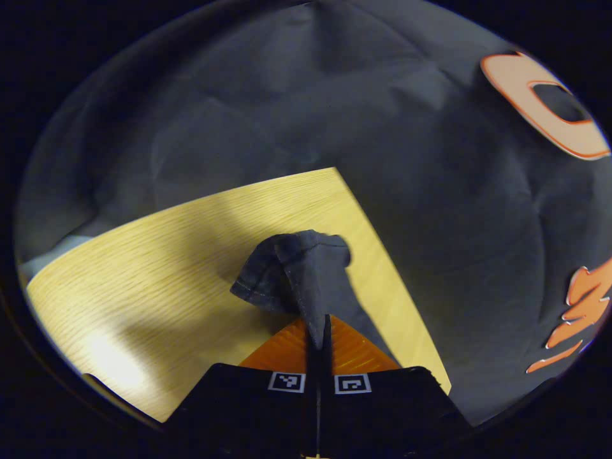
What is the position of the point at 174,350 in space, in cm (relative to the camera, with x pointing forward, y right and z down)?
(9.9, -9.8, 9.8)

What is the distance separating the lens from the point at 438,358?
39.5 cm

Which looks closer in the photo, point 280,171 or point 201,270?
point 201,270

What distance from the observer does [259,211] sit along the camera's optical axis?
0.221 meters

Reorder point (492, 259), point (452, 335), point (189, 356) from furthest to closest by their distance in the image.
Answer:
point (452, 335), point (492, 259), point (189, 356)

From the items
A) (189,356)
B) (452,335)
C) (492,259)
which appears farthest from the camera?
(452,335)

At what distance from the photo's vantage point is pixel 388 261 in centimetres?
40.3

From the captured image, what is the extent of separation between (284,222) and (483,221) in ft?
1.048

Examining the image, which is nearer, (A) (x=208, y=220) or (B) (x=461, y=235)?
(A) (x=208, y=220)

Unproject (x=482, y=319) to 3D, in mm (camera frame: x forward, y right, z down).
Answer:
(280, 386, 225)

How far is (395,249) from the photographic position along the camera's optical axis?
0.394m

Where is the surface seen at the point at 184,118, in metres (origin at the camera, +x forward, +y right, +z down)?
(0.309, -0.258, -0.263)

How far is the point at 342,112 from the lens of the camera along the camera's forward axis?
31.0 cm

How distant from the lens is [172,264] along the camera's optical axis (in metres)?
0.131

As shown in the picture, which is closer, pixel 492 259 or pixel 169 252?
pixel 169 252

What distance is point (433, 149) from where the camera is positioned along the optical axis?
0.849 feet

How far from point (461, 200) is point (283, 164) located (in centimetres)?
36.0

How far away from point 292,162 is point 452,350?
709mm

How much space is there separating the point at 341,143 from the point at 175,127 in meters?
0.351

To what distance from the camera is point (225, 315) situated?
0.142m

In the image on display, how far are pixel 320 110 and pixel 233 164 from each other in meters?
0.228

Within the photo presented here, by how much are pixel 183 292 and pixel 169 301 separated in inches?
0.60

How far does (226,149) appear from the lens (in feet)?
1.270
